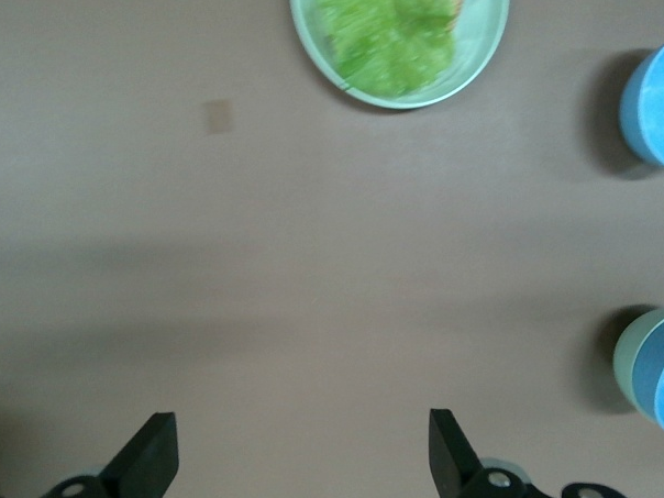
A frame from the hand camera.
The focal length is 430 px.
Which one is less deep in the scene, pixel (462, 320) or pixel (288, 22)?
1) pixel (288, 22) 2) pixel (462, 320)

1

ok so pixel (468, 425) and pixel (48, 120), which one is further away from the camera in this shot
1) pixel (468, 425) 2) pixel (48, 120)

1

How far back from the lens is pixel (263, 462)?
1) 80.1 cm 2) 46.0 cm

2

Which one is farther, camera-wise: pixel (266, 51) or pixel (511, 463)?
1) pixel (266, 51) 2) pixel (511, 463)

2

